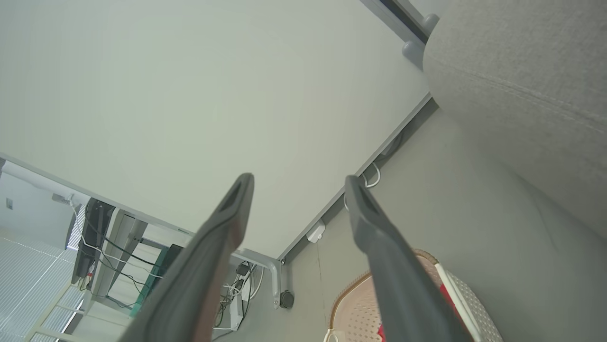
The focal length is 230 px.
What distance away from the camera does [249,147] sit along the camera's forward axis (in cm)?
74.9

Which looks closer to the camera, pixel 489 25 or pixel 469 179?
pixel 489 25

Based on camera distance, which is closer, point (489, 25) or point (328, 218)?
point (489, 25)

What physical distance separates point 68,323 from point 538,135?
10.112 ft

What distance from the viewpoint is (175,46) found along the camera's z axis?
58.5cm

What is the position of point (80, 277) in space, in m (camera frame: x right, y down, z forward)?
(-1.088, 0.535, 1.086)

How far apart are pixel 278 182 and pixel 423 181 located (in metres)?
0.465

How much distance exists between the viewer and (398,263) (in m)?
0.065

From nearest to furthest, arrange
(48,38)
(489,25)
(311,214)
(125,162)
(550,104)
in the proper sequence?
(550,104), (489,25), (48,38), (125,162), (311,214)

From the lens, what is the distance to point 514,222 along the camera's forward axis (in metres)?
0.433

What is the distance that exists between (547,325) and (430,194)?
0.345m

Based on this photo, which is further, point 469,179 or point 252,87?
point 252,87

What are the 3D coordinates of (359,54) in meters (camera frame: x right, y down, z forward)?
(0.159, -0.313, 0.631)

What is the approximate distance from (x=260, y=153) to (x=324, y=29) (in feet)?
1.321

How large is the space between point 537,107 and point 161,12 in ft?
2.380

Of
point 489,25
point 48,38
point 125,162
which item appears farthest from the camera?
point 125,162

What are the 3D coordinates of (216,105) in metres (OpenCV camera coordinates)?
(-0.248, -0.184, 0.672)

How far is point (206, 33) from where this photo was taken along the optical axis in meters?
0.577

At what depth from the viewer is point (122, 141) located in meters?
0.703

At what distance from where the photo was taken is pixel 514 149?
252mm

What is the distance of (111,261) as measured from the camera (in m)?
1.083

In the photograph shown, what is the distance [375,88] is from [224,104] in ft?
1.470

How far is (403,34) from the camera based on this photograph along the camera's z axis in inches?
24.21
